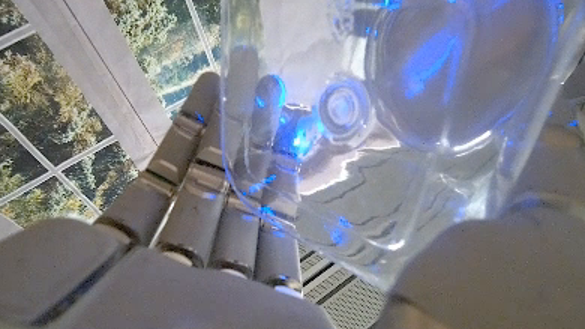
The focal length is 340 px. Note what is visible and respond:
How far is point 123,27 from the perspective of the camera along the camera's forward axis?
0.509 meters

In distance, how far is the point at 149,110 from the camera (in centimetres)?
59.9

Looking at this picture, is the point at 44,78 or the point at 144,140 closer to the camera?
the point at 44,78

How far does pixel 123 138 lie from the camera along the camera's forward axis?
0.602 metres

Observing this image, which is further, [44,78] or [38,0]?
[44,78]

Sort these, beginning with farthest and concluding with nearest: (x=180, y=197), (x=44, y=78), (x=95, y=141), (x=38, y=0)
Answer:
(x=95, y=141) → (x=44, y=78) → (x=38, y=0) → (x=180, y=197)

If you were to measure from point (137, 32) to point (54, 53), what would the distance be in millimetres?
120

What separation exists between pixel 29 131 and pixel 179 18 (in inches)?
11.43

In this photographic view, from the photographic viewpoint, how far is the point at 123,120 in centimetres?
58.3

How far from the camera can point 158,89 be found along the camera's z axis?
0.588 m

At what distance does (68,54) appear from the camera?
19.11 inches

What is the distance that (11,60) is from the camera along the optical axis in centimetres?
45.1

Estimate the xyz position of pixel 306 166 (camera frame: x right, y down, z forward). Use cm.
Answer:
(0.5, 0.1, 12.3)

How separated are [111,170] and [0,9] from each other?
282 millimetres

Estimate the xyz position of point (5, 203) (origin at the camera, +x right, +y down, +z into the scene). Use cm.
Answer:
(-49.9, 6.3, 54.5)

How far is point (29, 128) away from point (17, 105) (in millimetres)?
38

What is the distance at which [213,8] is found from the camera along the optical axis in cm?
56.8

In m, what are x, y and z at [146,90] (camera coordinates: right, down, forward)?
(-0.257, -0.117, 0.578)

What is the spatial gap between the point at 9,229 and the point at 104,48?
14.12 inches

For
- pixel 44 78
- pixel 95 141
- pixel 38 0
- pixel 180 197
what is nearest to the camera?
pixel 180 197

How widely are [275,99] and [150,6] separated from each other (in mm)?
487

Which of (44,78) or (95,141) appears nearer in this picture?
(44,78)

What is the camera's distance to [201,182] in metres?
0.108
